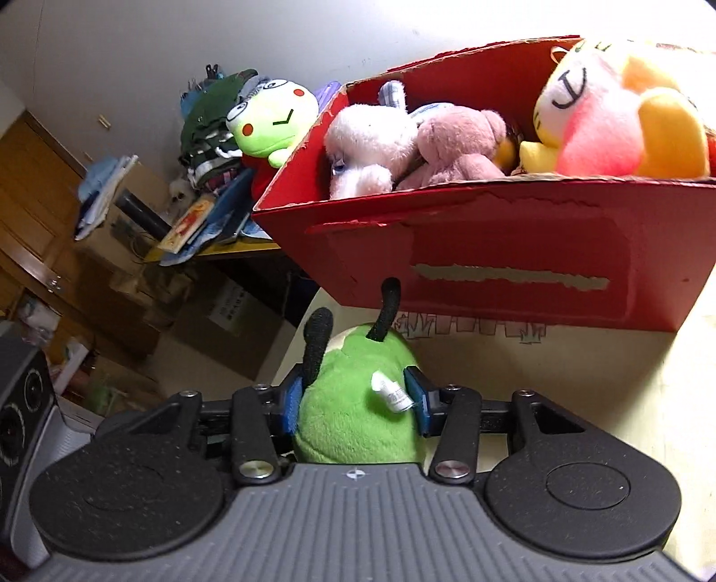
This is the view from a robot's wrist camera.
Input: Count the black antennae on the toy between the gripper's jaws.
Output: There are two black antennae.
Input: What depth would a depth sensor at the camera report for the green plush toy at <354, 402> (mm)? No need to be exact. Don't use digits.
Output: one hundred twelve millimetres
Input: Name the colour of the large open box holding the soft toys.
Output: Red
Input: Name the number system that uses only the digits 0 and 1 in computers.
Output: Binary
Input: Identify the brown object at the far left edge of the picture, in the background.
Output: A wooden door
Input: What's the depth of the spot at <604, 402> in this frame (mm)? No need to be exact. Don't use digits.
Output: one hundred sixty-two millimetres
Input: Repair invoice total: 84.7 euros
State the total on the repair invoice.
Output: 84.7 euros
